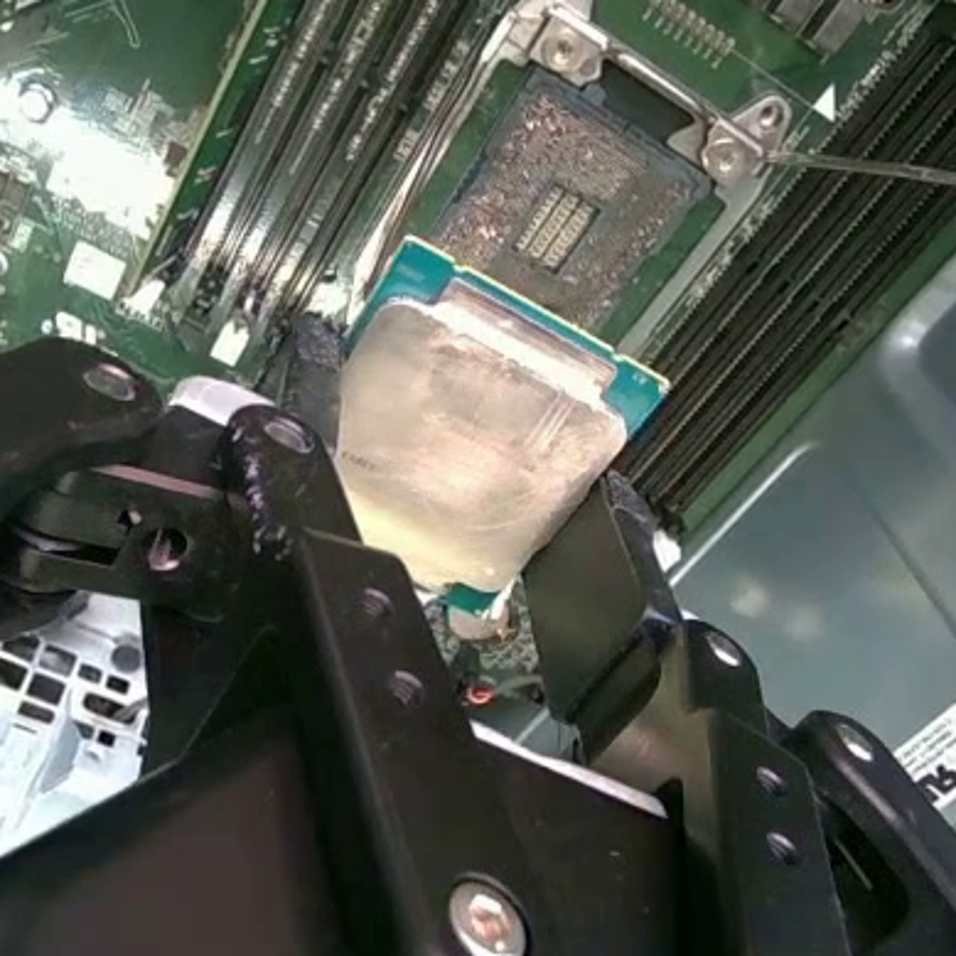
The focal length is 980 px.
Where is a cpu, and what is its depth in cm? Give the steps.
Position in the image: (468, 426)
Opposite edges: (345, 365), (577, 504)
Apparent size = √((577 − 345)² + (504 − 365)²) = 270 px
Physical size ≈ 4.2 cm
Distance = focal length × physical size ÷ apparent size = 980 × 4.2 ÷ 270 = 15.2 cm
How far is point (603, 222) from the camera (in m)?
0.237
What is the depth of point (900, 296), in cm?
24.8
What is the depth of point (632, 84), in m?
0.219
